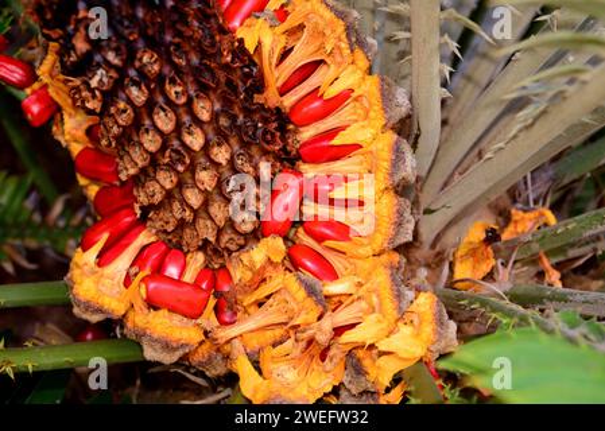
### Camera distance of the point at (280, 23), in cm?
68 cm

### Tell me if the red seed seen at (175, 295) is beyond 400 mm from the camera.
Yep

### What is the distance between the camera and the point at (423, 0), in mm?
630 mm

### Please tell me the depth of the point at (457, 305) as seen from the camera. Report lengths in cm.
71 cm

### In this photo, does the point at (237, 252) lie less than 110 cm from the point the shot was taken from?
Yep

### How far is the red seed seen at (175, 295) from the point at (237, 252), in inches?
2 in

